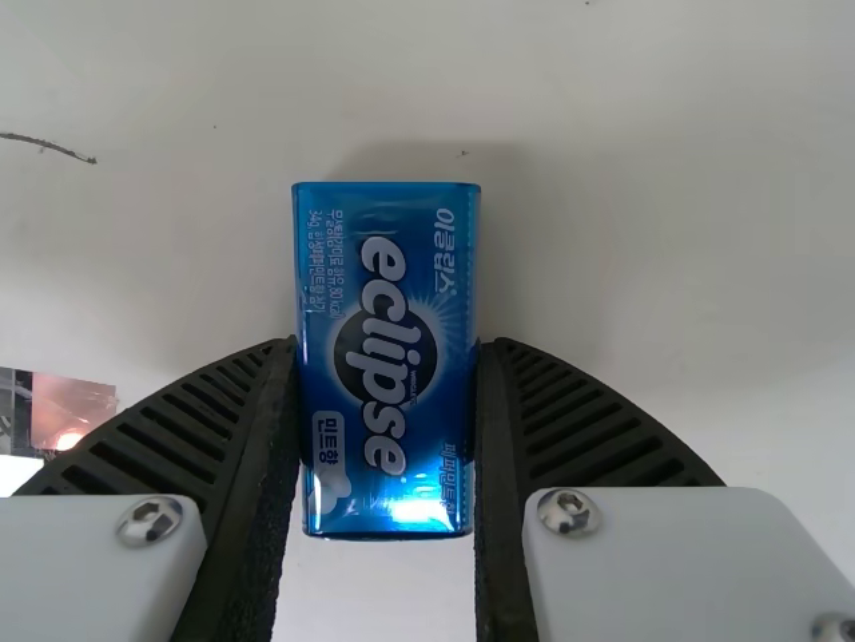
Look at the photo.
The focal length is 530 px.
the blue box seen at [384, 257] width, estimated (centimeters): 3.5
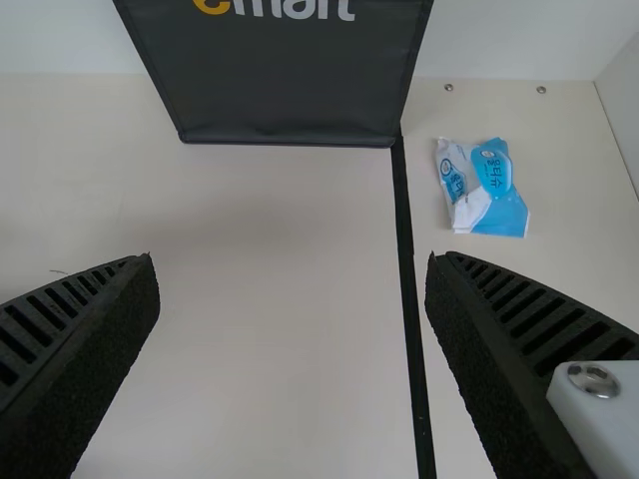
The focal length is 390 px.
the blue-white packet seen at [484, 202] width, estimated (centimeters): 7.8
